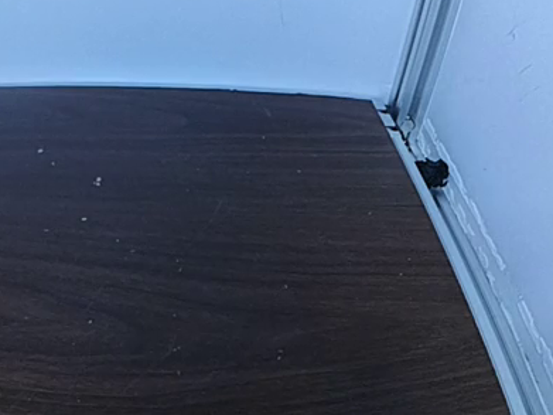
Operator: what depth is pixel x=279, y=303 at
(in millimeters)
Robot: 244 mm
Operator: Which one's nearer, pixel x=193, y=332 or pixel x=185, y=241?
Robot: pixel x=193, y=332
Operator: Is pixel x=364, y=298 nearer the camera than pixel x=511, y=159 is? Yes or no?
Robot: yes
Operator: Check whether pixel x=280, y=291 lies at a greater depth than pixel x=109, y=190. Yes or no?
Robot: no
